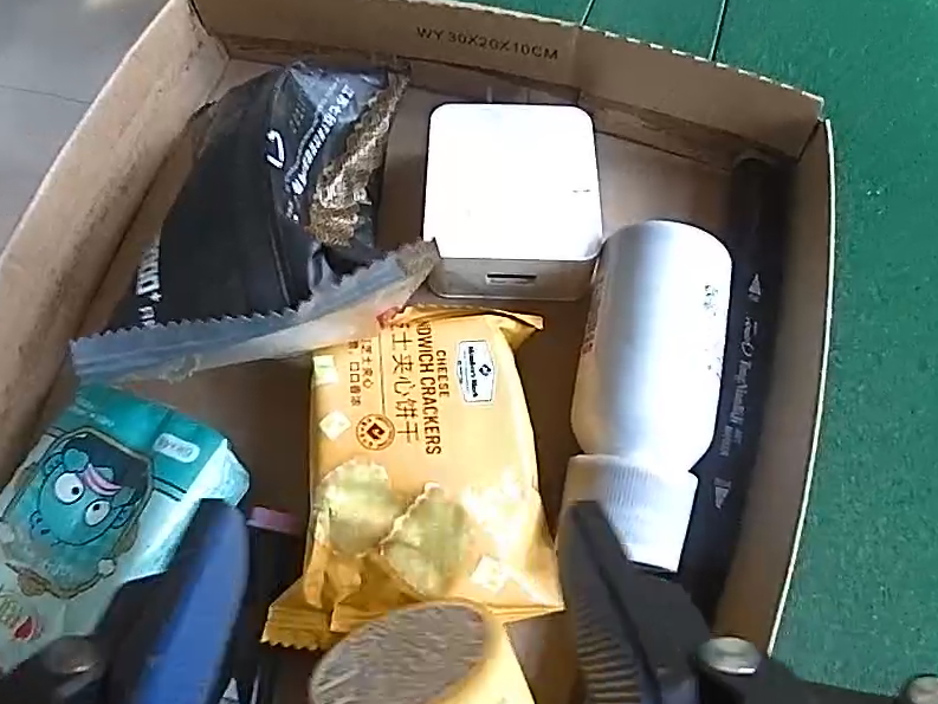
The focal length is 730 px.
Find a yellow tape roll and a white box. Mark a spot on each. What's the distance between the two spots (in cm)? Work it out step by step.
Yellow tape roll: pixel (422, 695), depth ≈ 10.3 cm
White box: pixel (515, 214), depth ≈ 18.0 cm
Offset in the image plane ≈ 8.9 cm
Depth offset = 18.0 - 10.3 = 7.7 cm
Straight-line distance = √(offset in the image plane² + depth offset²) = √(8.9² + 7.7²) = 11.8 cm
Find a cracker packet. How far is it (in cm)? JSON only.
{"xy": [422, 465], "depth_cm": 15.4}
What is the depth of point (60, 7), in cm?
152.5
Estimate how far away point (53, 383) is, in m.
0.207
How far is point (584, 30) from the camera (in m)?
0.184
